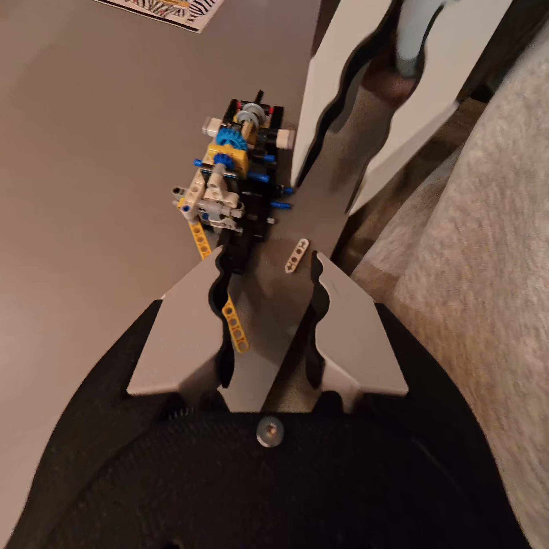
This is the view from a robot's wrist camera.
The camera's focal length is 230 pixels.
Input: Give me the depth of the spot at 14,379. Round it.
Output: 16 cm
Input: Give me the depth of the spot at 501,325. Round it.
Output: 10 cm
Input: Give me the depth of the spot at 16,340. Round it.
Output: 17 cm
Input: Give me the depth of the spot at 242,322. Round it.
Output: 18 cm
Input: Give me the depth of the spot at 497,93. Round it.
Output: 13 cm
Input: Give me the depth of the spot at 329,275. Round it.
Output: 11 cm
